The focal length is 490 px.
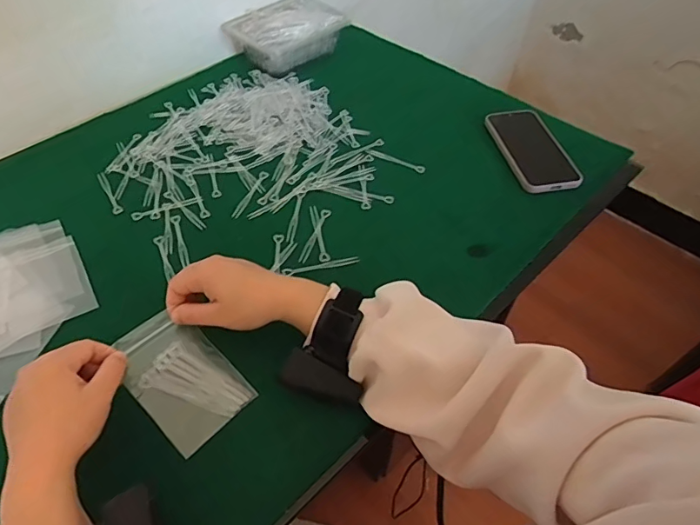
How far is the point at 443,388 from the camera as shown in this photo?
0.40 metres

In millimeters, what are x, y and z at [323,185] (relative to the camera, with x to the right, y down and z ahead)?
(-35, -98, 628)

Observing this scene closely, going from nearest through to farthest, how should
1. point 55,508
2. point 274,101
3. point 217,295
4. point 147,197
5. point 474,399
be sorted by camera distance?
1. point 55,508
2. point 474,399
3. point 217,295
4. point 147,197
5. point 274,101

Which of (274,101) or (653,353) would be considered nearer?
(274,101)

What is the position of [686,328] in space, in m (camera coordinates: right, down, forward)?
(0.980, 0.191, 1.470)

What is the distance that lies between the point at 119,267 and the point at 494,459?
42.2 centimetres

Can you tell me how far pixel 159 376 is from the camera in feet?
1.42

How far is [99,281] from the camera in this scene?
0.52m

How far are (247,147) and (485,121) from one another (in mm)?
336

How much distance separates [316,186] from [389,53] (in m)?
0.34

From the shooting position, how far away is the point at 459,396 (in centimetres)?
39.4

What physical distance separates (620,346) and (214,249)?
134.5 centimetres

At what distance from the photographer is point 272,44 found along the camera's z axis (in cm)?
74.4

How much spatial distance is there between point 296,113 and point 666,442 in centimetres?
58.3

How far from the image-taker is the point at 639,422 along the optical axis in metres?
0.32

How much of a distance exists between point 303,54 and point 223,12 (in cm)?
14.8

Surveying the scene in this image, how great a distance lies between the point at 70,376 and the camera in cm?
37.2

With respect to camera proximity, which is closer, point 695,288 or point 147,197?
point 147,197

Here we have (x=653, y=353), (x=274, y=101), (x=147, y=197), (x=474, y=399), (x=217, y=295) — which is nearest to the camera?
(x=474, y=399)

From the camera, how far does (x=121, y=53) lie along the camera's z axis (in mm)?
739

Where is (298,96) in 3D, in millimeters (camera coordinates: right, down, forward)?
(-76, -244, 724)

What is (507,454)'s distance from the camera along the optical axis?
1.182 feet

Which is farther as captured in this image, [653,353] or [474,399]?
[653,353]
